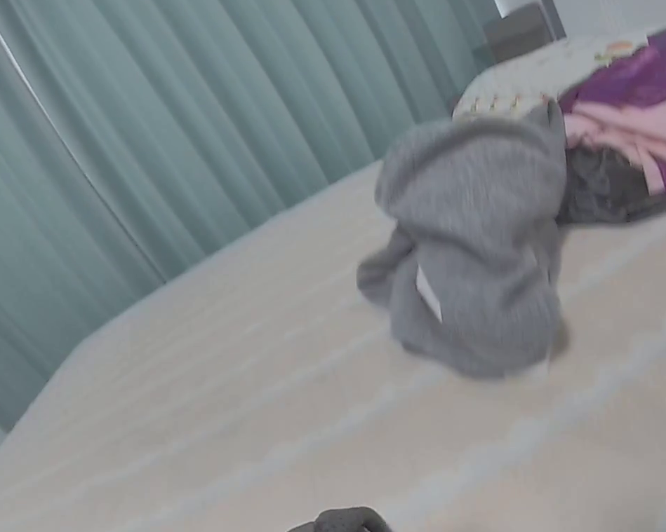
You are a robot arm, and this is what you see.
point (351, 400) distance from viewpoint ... 0.235 meters
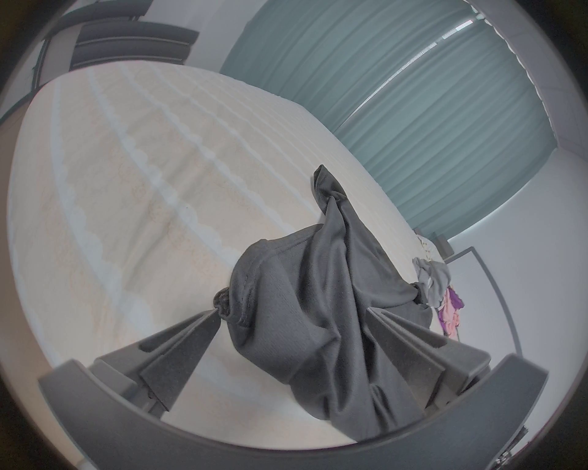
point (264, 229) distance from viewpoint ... 0.164 meters
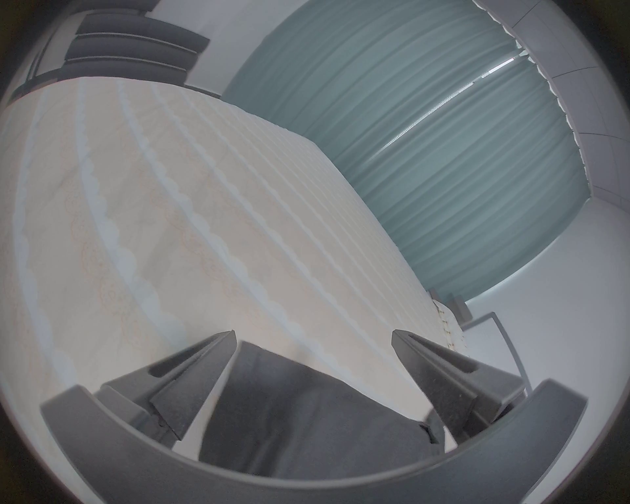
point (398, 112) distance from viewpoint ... 0.988 meters
